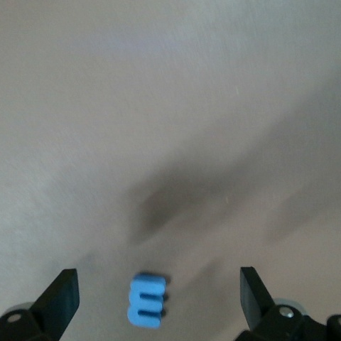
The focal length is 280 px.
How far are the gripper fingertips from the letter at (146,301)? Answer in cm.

The distance separating the letter at (146,301) from the fingertips is 4.1 centimetres.

